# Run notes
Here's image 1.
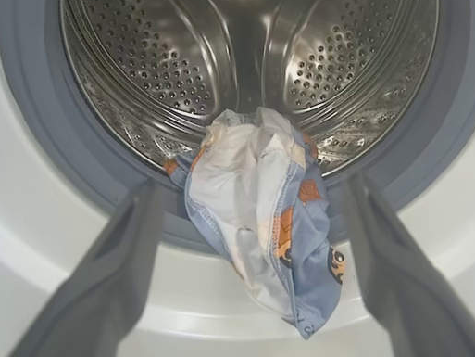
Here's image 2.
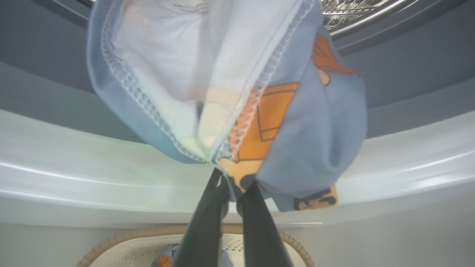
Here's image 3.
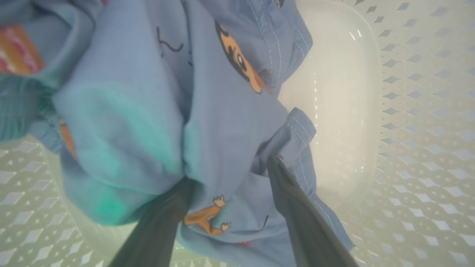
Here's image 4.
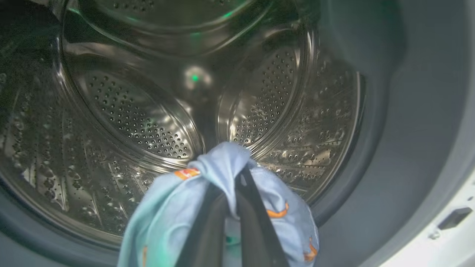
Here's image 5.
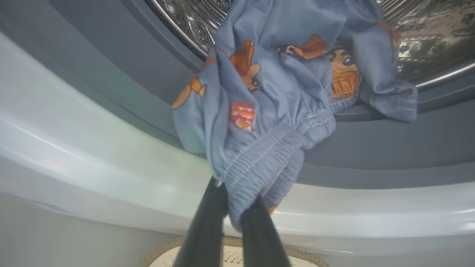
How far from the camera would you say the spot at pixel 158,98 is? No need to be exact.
Close to 5 in.
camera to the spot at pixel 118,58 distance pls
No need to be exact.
Close to 5 in.
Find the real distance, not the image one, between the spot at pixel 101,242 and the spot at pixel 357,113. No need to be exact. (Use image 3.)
Estimated: 9 in.
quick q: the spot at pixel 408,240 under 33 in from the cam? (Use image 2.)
yes
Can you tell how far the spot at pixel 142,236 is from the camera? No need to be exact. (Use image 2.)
I'd estimate 8 in.
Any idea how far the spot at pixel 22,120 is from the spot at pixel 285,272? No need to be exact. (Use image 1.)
8 in or so.
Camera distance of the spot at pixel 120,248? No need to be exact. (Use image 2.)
8 in, roughly.
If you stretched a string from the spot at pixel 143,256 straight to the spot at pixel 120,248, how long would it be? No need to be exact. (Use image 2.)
Close to 2 in.
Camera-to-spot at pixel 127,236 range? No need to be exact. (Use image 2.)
About 8 in from the camera.
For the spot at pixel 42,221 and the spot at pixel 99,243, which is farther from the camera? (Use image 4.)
The spot at pixel 99,243 is further.
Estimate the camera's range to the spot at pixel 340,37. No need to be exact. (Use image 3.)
The depth is 6 in.
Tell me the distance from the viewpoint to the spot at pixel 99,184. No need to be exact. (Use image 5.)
About 6 in from the camera.
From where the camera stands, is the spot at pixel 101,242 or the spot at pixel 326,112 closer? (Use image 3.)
Looks like the spot at pixel 101,242.
